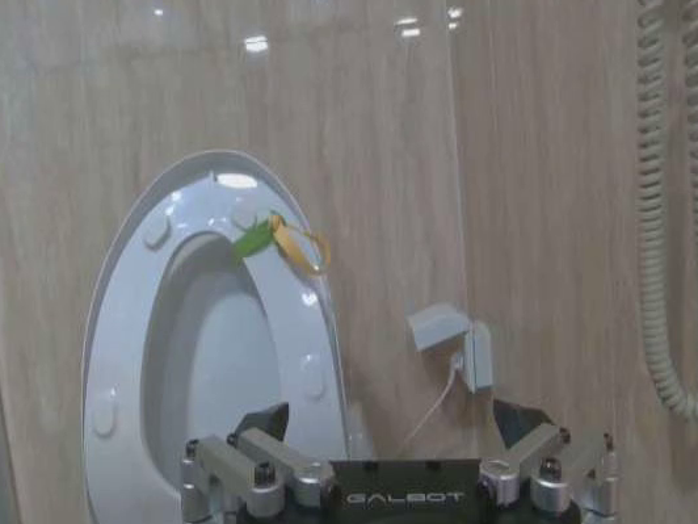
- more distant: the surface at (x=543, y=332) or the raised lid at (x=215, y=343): The raised lid at (x=215, y=343)
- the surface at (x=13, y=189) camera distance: 38 inches
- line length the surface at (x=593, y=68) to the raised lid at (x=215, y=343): 24 inches
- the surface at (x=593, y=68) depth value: 18 inches
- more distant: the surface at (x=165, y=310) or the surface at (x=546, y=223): The surface at (x=165, y=310)
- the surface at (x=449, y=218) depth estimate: 39 inches
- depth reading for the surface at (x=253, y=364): 28 inches
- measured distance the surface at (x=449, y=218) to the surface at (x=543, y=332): 16 inches
